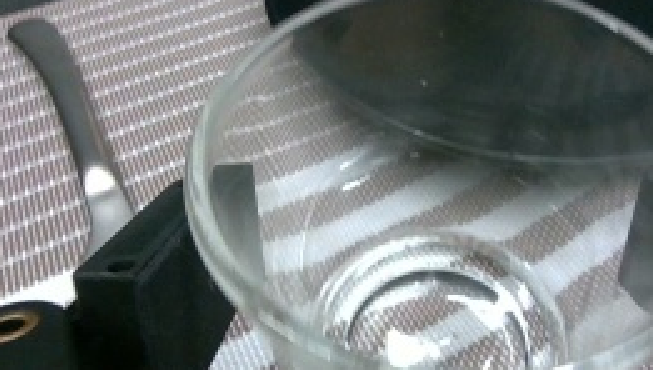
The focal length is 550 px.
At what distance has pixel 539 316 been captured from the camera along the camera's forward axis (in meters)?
0.124

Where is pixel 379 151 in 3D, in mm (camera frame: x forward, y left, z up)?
(126, -12, 8)

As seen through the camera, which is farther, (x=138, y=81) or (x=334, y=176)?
(x=138, y=81)

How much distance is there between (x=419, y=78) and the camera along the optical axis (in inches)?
4.41

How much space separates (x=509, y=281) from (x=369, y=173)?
0.150 ft

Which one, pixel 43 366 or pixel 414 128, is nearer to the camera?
pixel 43 366

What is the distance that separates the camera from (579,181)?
10.6cm

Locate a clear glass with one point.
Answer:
(464, 248)

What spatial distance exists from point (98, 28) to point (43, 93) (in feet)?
0.142

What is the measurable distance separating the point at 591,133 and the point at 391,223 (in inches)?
2.23

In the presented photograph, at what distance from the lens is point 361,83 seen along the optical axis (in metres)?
0.109

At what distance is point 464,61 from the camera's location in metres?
0.108

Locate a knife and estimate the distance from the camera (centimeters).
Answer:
(76, 121), 20.0 centimeters

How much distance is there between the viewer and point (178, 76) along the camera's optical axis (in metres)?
0.223

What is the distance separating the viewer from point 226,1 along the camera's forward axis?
0.254 metres

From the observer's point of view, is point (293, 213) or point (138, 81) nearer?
point (293, 213)

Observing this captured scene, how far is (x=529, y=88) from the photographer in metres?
0.107

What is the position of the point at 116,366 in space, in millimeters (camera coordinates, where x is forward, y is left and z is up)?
(73, 26, -23)

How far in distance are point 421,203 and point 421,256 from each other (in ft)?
0.049
